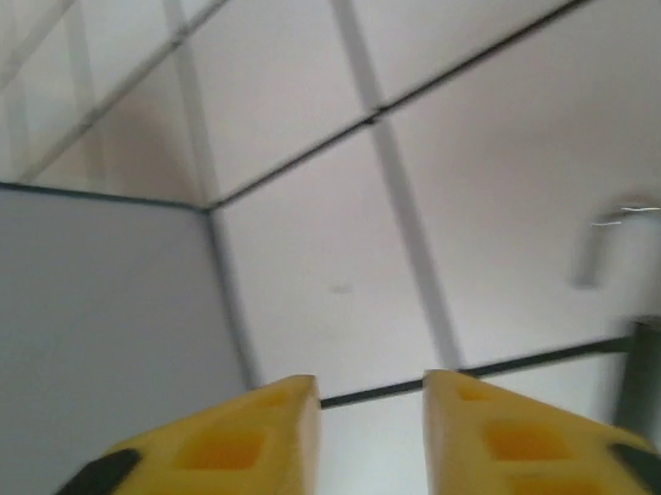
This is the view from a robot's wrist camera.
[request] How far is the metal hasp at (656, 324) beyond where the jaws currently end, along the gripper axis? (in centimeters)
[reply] Still 3.6 cm.
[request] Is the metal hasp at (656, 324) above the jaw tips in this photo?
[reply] Yes.
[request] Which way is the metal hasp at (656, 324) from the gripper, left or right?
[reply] It's right for the metal hasp at (656, 324).
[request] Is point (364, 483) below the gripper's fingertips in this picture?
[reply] Yes.
